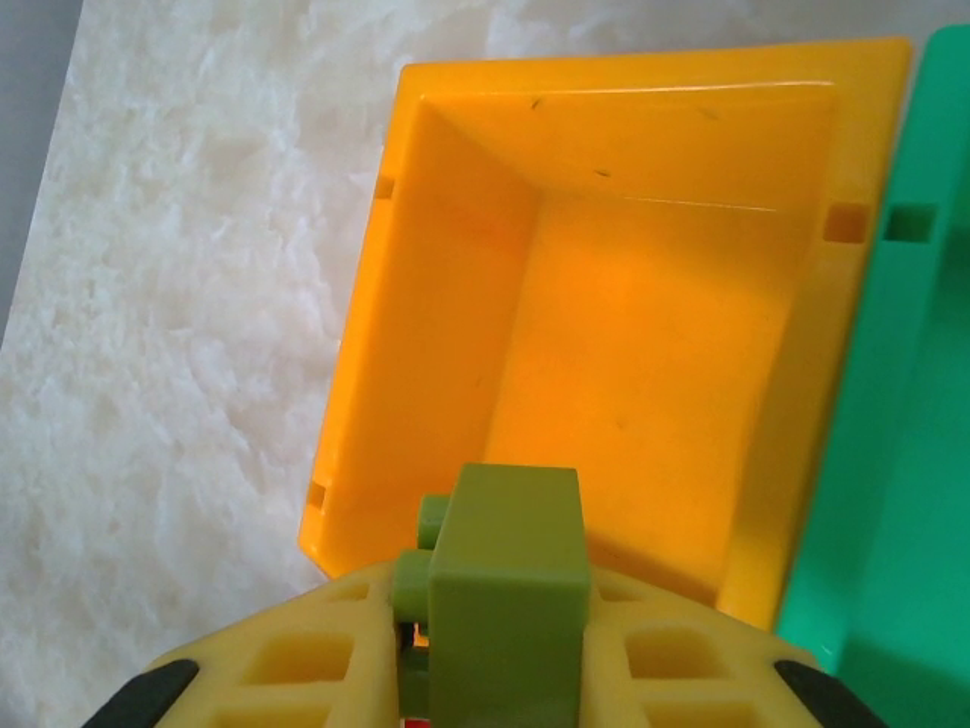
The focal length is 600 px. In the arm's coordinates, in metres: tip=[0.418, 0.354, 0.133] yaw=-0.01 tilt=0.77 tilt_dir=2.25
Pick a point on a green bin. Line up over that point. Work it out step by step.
Green bin: at (910, 455)
Going straight down, the gripper lands at: (676, 516)
Offset right in the image ≈ 0.064 m
Offset up in the image ≈ 0.020 m
Image right, in the arm's axes = (cos(yaw), sin(yaw)) = (cos(-0.01), sin(-0.01)) = (1.000, -0.010)
Image up, in the arm's axes = (-sin(yaw), cos(yaw)) = (0.010, 1.000)
Move = offset right × image right + offset up × image up = 0.064 × (1.000, -0.010) + 0.020 × (0.010, 1.000) = (0.064, 0.019) m
Goal = tip + move = (0.418, 0.354) + (0.064, 0.019) = (0.482, 0.373) m
Distance to move = √(0.064² + 0.019²) = 0.067 m
Already lined up (within 0.02 m)? 0.067 ≥ 0.02, so no
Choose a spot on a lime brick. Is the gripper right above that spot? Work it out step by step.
Lime brick: at (506, 584)
Going straight down, the gripper lands at: (676, 516)
Offset right in the image ≈ 0.014 m (as if seen from straight overhead; perspective puts the point's pixel left of the landing spot)
Offset up in the image ≈ 0.007 m (as if seen from straight overhead; perspective puts the point's pixel below the landing spot)
Image right, in the arm's axes = (cos(yaw), sin(yaw)) = (cos(-0.01), sin(-0.01)) = (1.000, -0.010)
Image up, in the arm's axes = (-sin(yaw), cos(yaw)) = (0.010, 1.000)
Move = offset right × image right + offset up × image up = 0.014 × (1.000, -0.010) + 0.007 × (0.010, 1.000) = (0.014, 0.007) m
Goal = tip + move = (0.418, 0.354) + (0.014, 0.007) = (0.432, 0.361) m
Distance to move = √(0.014² + 0.007²) = 0.016 m
Lined up (within 0.02 m)? 0.016 < 0.02, so yes
